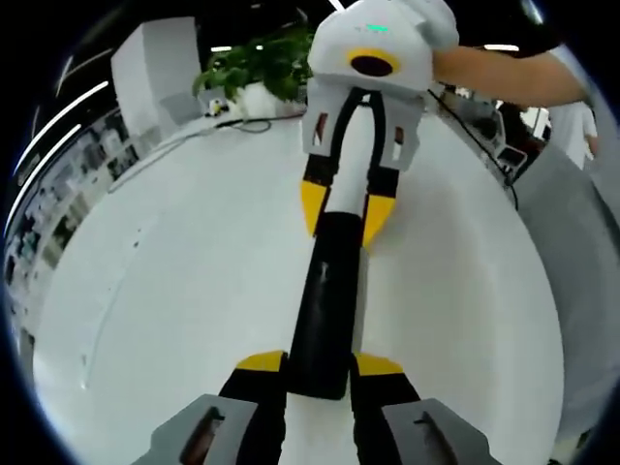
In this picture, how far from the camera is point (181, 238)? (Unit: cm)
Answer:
22.6 centimetres
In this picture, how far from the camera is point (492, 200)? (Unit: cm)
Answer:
24.9 centimetres
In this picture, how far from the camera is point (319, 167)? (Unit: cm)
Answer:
15.0 centimetres
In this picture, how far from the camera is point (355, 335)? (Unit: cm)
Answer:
15.0 centimetres
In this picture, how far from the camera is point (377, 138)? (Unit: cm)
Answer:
13.9 centimetres
